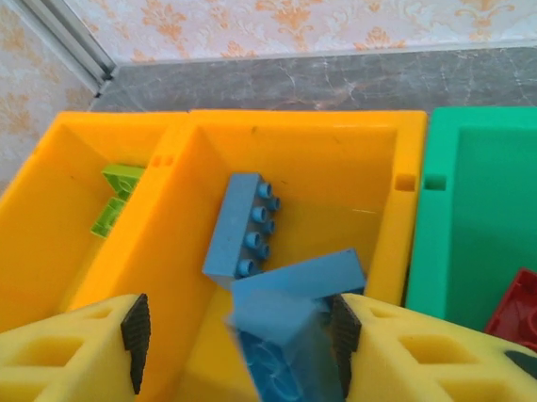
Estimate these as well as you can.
Query: In standard pixel coordinates, does the small lime green brick at pixel (102, 227) have a larger x-coordinate than the chunky red block at pixel (512, 322)?
Result: No
Query: If a push sent the small lime green brick at pixel (102, 227) sliding toward the chunky red block at pixel (512, 322), which direction would it head from the camera's viewpoint, right or left?
Result: Right
Query: With a depth crop keeping only points farther than some threshold, which of the chunky red block at pixel (512, 322) or the small lime green brick at pixel (102, 227) could be kept while the other is removed?
Result: The small lime green brick
Query: In a nearest-first ordering of the chunky red block at pixel (512, 322) and the small lime green brick at pixel (102, 227) by distance from the camera, would placing the small lime green brick at pixel (102, 227) first be wrong or correct?
Result: Wrong
